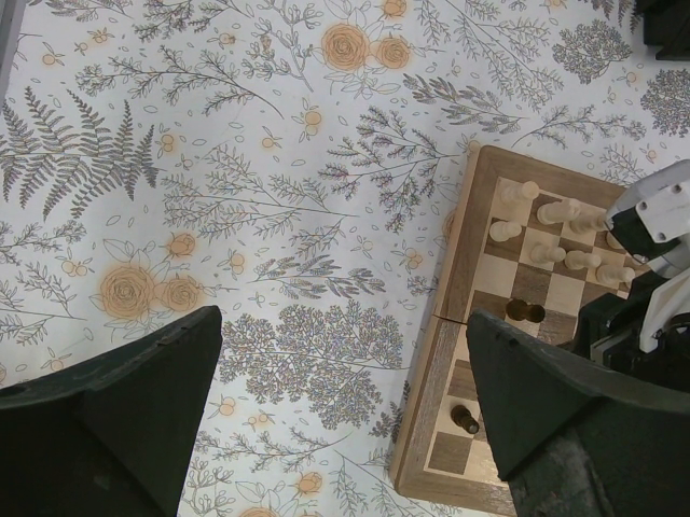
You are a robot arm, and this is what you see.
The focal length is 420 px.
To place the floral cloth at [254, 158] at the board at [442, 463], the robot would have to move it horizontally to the right in the image.
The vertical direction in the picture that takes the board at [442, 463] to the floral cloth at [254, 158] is up.
